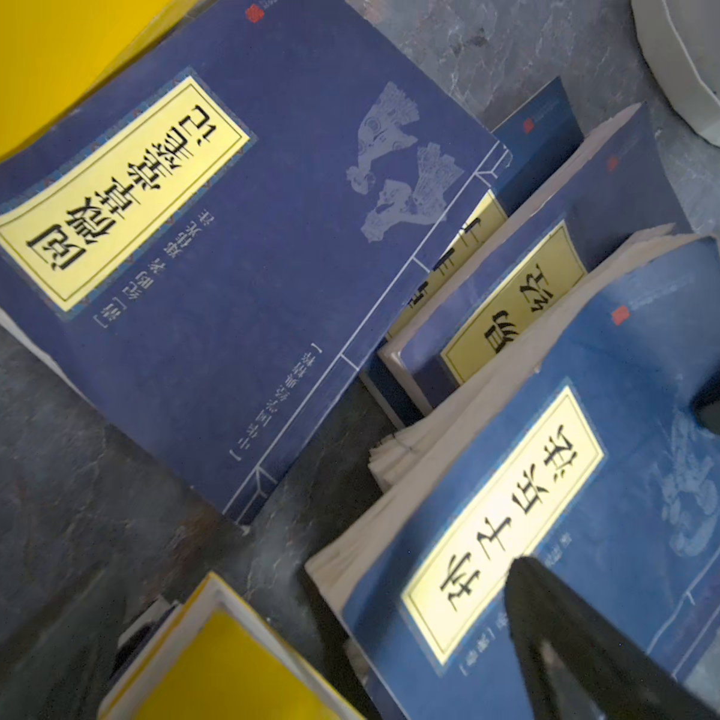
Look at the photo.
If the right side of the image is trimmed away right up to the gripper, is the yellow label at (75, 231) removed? no
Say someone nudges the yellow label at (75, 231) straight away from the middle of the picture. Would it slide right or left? left
